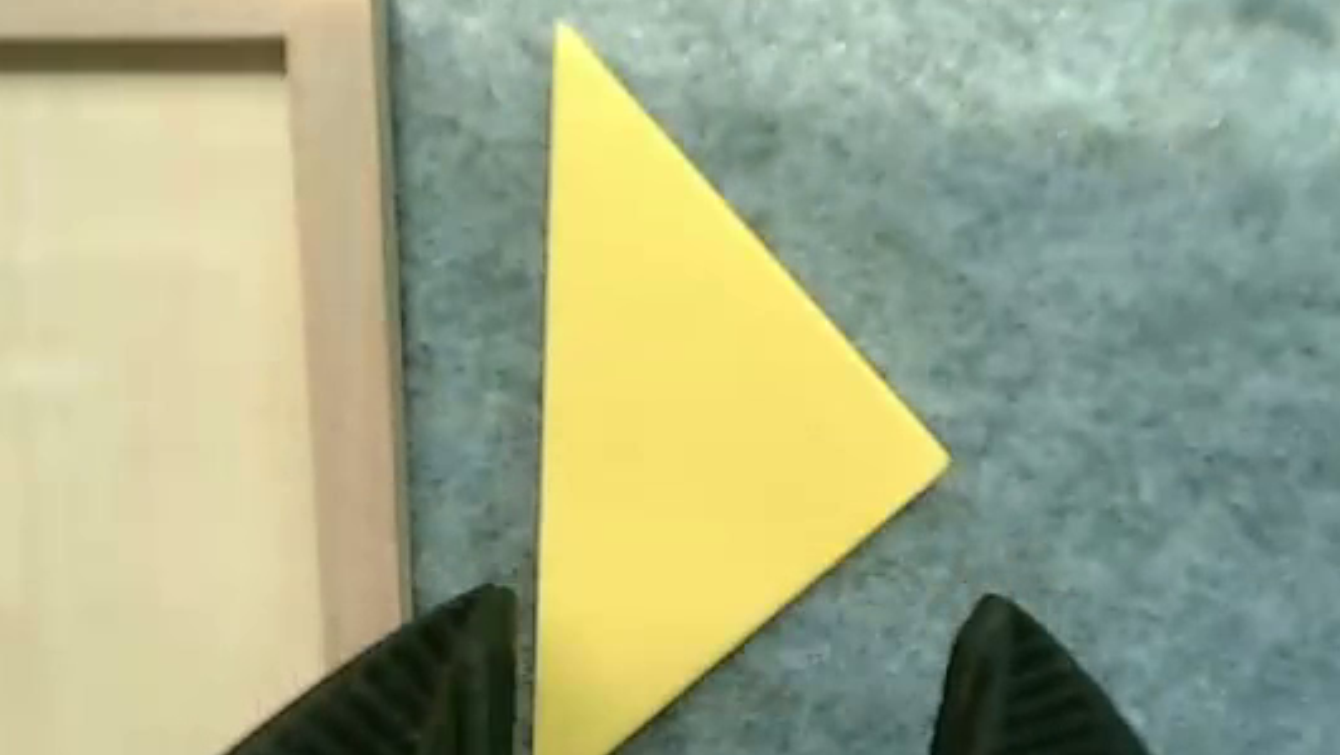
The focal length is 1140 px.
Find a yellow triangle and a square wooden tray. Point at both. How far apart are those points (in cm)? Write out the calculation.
Yellow triangle: at (722, 440), depth ≈ 13.8 cm
Square wooden tray: at (76, 344), depth ≈ 14.2 cm
Difference in the image plane ≈ 8.1 cm
Depth difference = 14.2 - 13.8 = 0.4 cm
Straight-line distance = √(difference in the image plane² + depth difference²) = √(8.1² + 0.4²) = 8.1 cm
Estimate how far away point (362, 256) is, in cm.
13.2
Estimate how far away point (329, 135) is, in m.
0.129
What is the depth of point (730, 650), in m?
0.144
